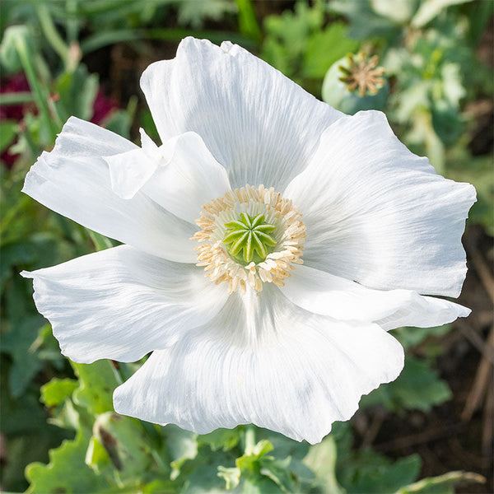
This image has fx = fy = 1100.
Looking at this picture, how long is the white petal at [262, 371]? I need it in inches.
Probably 2.6 inches.

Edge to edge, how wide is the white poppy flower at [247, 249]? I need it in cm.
roughly 10.4 centimeters

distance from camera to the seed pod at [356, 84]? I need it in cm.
Somewhere near 29.1 centimeters.

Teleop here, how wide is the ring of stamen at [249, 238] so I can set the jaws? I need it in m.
0.026 meters

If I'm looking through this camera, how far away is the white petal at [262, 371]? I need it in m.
Somewhere near 0.250 meters.

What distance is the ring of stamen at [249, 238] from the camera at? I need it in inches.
Its depth is about 10.6 inches.

